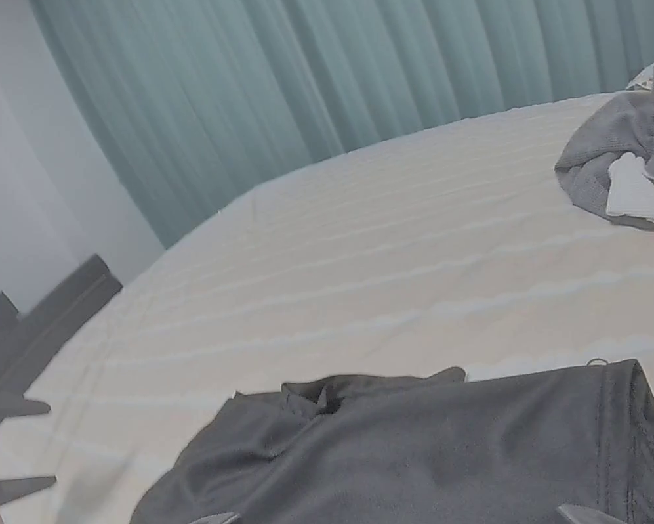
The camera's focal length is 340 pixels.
**What depth does the camera see pixel (457,138) at?
[A] 862mm
[B] 1759mm**
[A]

**hey which is further back, pixel (445,240) or pixel (645,517)
[A] pixel (445,240)
[B] pixel (645,517)**
[A]

**Find the depth of pixel (144,471).
[A] 264mm
[B] 90mm
[C] 154mm
[D] 453mm**
[A]

**what is distance between pixel (144,471) and pixel (258,305)
[A] 44mm
[B] 239mm
[C] 136mm
[D] 77mm**
[B]

**Find the distance between pixel (445,240) and pixel (457,138).
[A] 604mm
[B] 1197mm**
[A]

